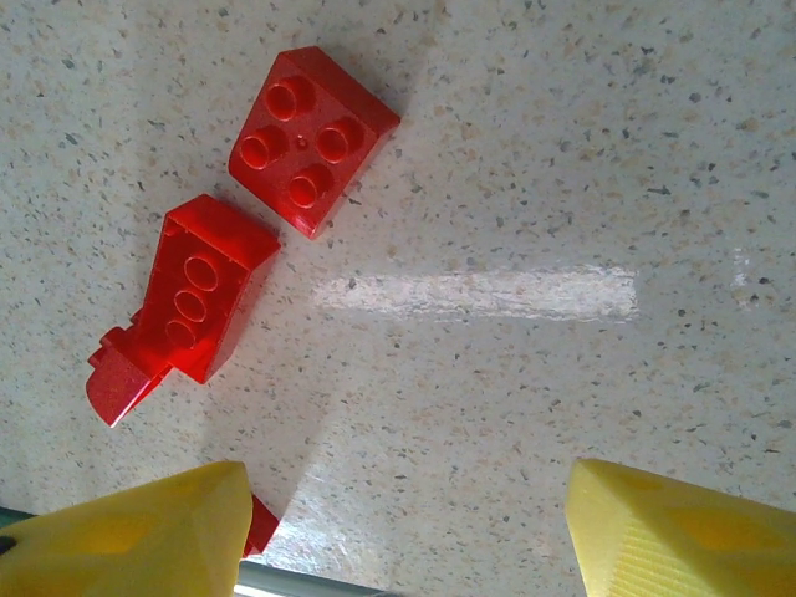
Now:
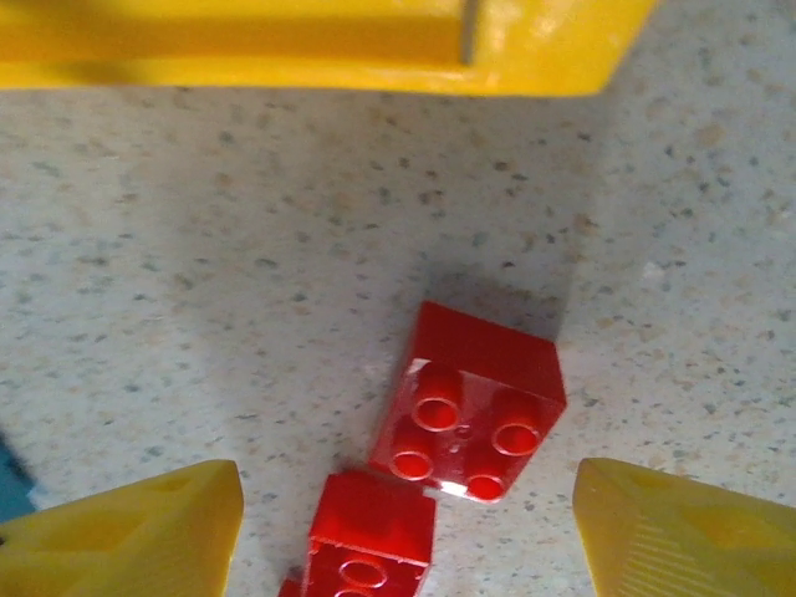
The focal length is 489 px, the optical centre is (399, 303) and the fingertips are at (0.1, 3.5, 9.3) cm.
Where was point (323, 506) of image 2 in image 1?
[189, 204]
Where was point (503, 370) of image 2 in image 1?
[345, 98]
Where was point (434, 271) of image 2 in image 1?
[327, 20]
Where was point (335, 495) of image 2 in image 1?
[201, 201]
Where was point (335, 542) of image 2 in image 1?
[185, 227]
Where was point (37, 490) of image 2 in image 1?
out of view
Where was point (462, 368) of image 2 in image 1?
[315, 81]
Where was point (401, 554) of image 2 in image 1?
[233, 255]
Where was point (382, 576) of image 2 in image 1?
[215, 280]
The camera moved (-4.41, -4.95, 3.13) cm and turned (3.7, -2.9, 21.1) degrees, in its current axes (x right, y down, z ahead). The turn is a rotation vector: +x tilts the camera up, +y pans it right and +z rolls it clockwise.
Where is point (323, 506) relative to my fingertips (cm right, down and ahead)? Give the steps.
Same point in image 1: (189, 204)
Lens distortion: small
Without the rotation = (189, 204) rotated by (-3.7, 2.9, -21.1) degrees = (203, 313)
Disparity in y = 313 - 506 = -193 px
Pixels from centre = 313 - 303 = 10 px
Depth = (focal length * move down - pixels from centre * move ahead) / disparity = (489 * (-4.95) - 10 * 3.13) / (-193) = (-2420.55 - 31.3) / (-193) = -2451.85 / (-193) = 12.7 cm
Right of the camera = (x - centre x) * depth / focal length = (323 - 399) * 12.7 / 489 = -2.0 cm
Down from the camera = (y - centre y) * depth / focal length = (506 - 303) * 12.7 / 489 = 5.3 cm
Offset = (right, down, depth) - fingertips = (-2.0, 5.3, 12.7) - (0.1, 3.5, 9.3) = (-2.1, 1.8, 3.4) cm
Between the fingers? no
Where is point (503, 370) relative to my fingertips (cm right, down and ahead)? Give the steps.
Same point in image 1: (345, 98)
Lens distortion: small
Without the rotation = (345, 98) rotated by (-3.7, 2.9, -21.1) degrees = (308, 162)
Disparity in y = 162 - 370 = -208 px
Pixels from centre = 162 - 303 = -141 px
Depth = (focal length * move down - pixels from centre * move ahead) / disparity = (489 * (-4.95) - (-141) * 3.13) / (-208) = (-2420.55 - (-441.33)) / (-208) = -1979.22 / (-208) = 9.5 cm
Right of the camera = (x - centre x) * depth / focal length = (503 - 399) * 9.5 / 489 = 2.0 cm
Down from the camera = (y - centre y) * depth / focal length = (370 - 303) * 9.5 / 489 = 1.3 cm
Offset = (right, down, depth) - fingertips = (2.0, 1.3, 9.5) - (0.1, 3.5, 9.3) = (1.9, -2.2, 0.2) cm
Between the fingers? no
